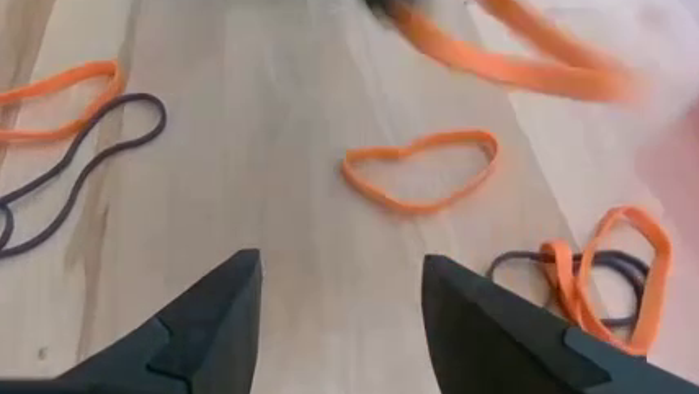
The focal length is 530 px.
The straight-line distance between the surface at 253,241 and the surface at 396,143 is 8.1 centimeters.
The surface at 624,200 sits 23.9 centimeters from the camera.
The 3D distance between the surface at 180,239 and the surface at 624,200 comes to 18.7 centimeters.
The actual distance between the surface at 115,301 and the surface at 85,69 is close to 12.2 centimeters.
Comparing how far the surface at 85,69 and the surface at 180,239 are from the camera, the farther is the surface at 85,69.
